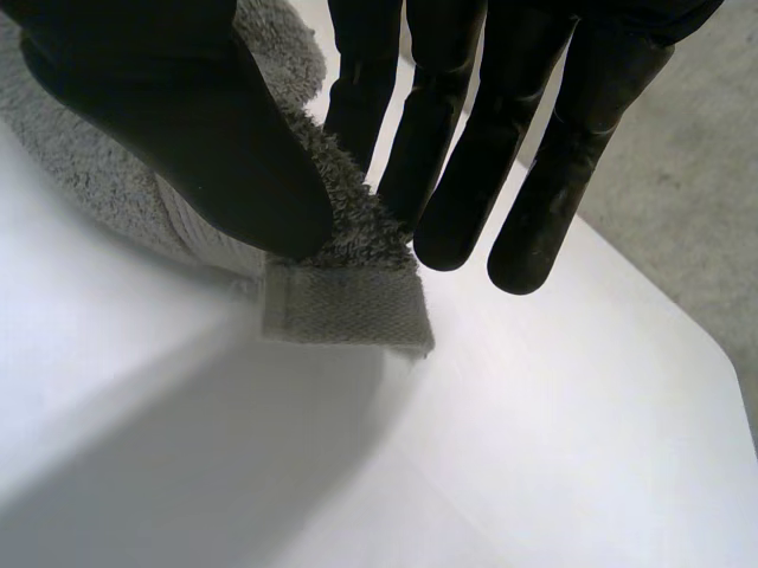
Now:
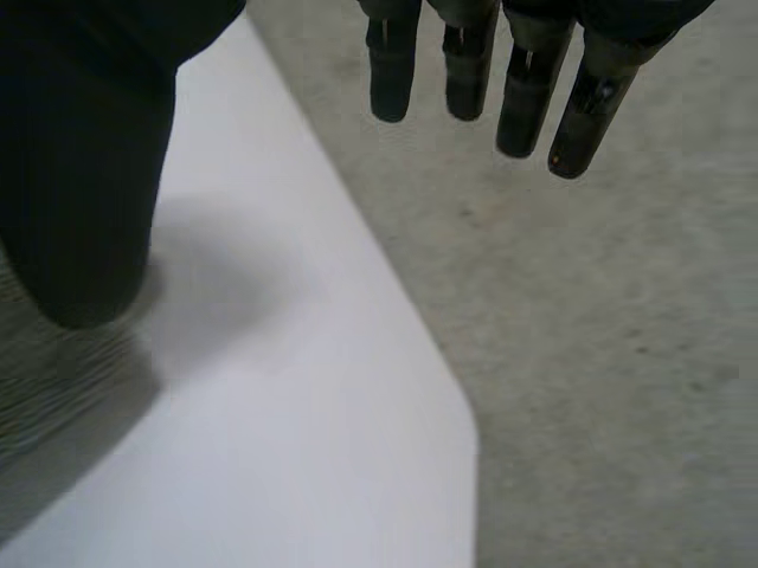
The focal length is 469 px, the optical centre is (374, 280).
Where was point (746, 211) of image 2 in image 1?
out of view
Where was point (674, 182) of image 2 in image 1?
out of view
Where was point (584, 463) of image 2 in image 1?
out of view
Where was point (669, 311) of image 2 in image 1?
out of view
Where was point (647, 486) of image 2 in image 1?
out of view
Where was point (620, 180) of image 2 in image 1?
out of view
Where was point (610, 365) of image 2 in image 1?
out of view
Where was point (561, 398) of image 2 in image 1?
out of view
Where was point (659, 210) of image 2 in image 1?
out of view
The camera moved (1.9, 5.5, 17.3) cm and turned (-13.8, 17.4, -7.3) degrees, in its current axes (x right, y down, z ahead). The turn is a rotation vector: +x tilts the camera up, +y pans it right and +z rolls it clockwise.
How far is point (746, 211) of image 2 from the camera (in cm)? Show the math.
Same point in image 1: out of view, so can't triangulate
Depth by eye ≈ 46.6 cm
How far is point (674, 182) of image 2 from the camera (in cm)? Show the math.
Same point in image 1: out of view, so can't triangulate
Depth by eye ≈ 47.3 cm
